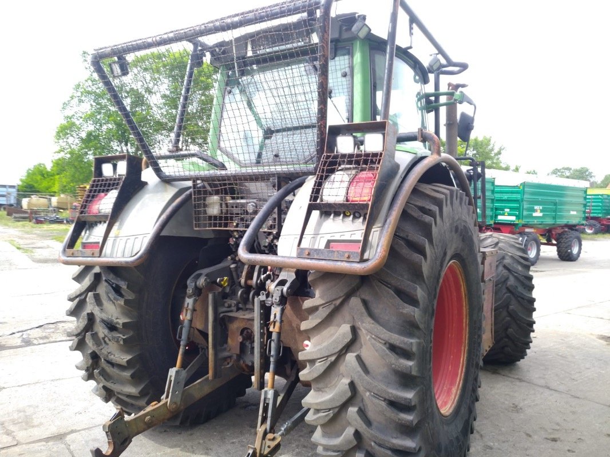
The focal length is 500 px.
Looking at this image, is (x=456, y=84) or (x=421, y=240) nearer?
(x=421, y=240)

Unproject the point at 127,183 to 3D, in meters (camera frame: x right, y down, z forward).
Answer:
(-1.14, -0.29, 3.20)

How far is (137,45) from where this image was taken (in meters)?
3.00

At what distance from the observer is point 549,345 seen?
228 inches

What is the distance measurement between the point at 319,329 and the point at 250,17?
5.32 feet

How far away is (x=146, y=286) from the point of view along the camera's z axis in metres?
3.19

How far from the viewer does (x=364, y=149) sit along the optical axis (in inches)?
95.7

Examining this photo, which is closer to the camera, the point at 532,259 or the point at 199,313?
the point at 199,313

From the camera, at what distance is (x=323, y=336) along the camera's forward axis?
224 cm

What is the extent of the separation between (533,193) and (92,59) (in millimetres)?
14521

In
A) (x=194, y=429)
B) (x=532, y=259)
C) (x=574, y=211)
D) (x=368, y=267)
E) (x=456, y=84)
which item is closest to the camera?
(x=368, y=267)

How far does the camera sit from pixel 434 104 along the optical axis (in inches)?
167

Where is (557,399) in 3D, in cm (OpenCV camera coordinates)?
(209, 142, 412)

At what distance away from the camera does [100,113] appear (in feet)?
73.4

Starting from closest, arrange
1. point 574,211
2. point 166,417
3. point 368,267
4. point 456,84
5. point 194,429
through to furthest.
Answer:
point 368,267, point 166,417, point 194,429, point 456,84, point 574,211

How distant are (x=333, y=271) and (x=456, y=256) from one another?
1.06 m

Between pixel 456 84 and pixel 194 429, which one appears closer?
pixel 194 429

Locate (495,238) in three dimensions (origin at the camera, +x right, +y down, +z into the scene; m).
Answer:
(1.92, 0.10, 4.99)

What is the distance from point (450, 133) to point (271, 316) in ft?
8.69

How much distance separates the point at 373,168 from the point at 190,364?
1.79 meters

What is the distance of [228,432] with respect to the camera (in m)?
3.47

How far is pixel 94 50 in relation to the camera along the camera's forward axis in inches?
123

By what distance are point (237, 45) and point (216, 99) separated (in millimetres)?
431
